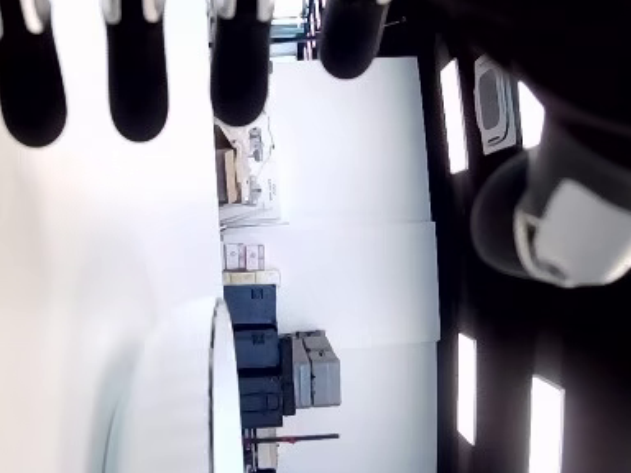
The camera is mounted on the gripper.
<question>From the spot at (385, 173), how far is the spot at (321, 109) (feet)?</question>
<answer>approx. 1.5 ft</answer>
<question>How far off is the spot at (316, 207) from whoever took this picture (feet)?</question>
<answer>approx. 11.2 ft</answer>
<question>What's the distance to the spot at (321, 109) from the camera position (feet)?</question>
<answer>approx. 11.1 ft</answer>
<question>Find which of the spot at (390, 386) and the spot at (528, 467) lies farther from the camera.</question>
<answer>the spot at (390, 386)</answer>
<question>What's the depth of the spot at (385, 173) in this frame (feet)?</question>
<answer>approx. 11.4 ft</answer>
